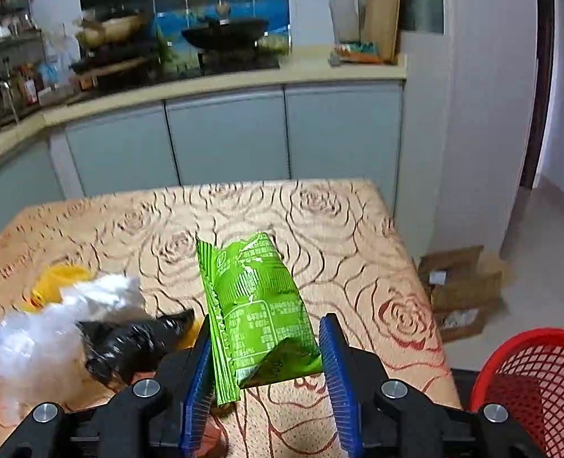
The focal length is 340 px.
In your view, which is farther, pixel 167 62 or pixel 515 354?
pixel 167 62

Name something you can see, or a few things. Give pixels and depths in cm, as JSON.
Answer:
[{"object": "green snack packet", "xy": [255, 305], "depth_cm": 10.3}, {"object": "white plastic bag", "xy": [51, 344], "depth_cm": 18.3}, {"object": "table", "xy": [330, 232], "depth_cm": 40.2}, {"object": "yellow wrapper", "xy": [57, 283], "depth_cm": 22.2}]

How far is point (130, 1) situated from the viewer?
113.5 centimetres

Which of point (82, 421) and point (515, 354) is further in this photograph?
point (515, 354)

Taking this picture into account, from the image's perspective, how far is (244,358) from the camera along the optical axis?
0.09 metres

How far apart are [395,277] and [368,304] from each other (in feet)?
0.16

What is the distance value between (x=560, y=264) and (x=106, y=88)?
210.2 cm

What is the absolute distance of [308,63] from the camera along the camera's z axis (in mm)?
1088

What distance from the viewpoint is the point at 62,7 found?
1.10 m

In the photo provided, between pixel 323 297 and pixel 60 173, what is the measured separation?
1107 millimetres

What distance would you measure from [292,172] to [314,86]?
290 mm

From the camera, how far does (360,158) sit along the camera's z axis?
110.6 centimetres

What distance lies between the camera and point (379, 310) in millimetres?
293

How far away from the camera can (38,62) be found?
3.775 ft

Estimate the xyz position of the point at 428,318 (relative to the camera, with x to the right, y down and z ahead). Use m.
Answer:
(0.131, 0.079, 0.279)

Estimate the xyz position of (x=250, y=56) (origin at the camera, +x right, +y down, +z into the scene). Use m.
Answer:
(-0.114, -0.642, 1.162)

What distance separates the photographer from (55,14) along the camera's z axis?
3.625ft

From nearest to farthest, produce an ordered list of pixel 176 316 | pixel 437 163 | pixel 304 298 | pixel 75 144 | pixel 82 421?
pixel 82 421, pixel 176 316, pixel 304 298, pixel 437 163, pixel 75 144
